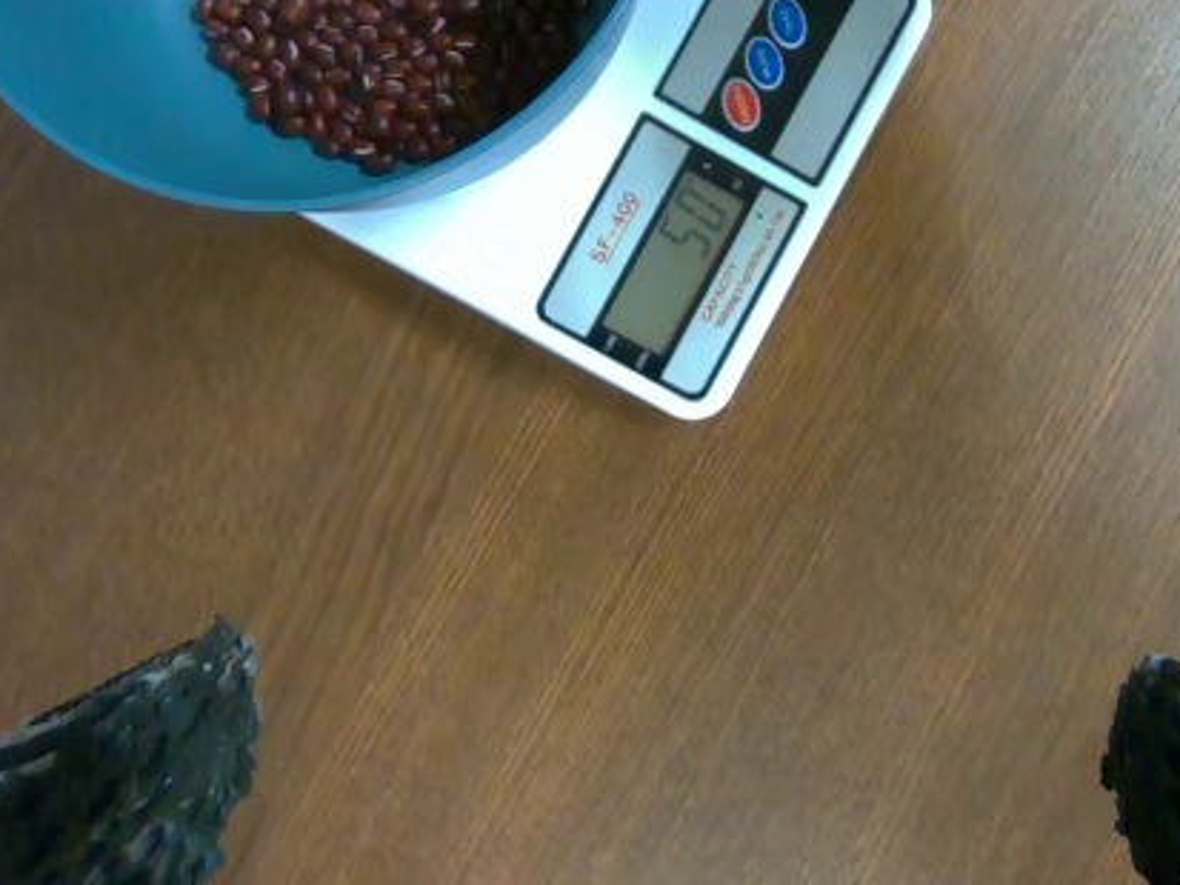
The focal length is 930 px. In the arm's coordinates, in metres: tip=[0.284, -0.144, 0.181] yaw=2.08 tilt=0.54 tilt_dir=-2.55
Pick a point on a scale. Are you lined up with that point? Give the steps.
Scale: at (624, 232)
Going straight down, the gripper lands at: (726, 534)
Error right in the picture ≈ -0.029 m
Error up in the picture ≈ 0.090 m
Picture right, in the arm's axes = (cos(yaw), sin(yaw)) = (cos(2.08), sin(2.08)) = (-0.487, 0.873)
Picture up, in the arm's axes = (-sin(yaw), cos(yaw)) = (-0.873, -0.487)
Move = error right × picture right + error up × picture up = -0.029 × (-0.487, 0.873) + 0.090 × (-0.873, -0.487) = (-0.064, -0.069) m
Target = tip + move = (0.284, -0.144) + (-0.064, -0.069) = (0.220, -0.213) m
Length of the move = √((-0.064)² + (-0.069)²) = 0.094 m
Lined up (within 0.02 m)? 0.094 ≥ 0.02, so no
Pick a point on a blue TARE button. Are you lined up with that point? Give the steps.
Blue TARE button: at (784, 12)
Going straight down, the gripper lands at: (726, 534)
Error right in the picture ≈ 0.017 m
Error up in the picture ≈ 0.156 m
Picture right, in the arm's axes = (cos(yaw), sin(yaw)) = (cos(2.08), sin(2.08)) = (-0.487, 0.873)
Picture up, in the arm's axes = (-sin(yaw), cos(yaw)) = (-0.873, -0.487)
Move = error right × picture right + error up × picture up = 0.017 × (-0.487, 0.873) + 0.156 × (-0.873, -0.487) = (-0.144, -0.061) m
Target = tip + move = (0.284, -0.144) + (-0.144, -0.061) = (0.140, -0.205) m
Length of the move = √((-0.144)² + (-0.061)²) = 0.156 m
Lined up (within 0.02 m)? 0.156 ≥ 0.02, so no
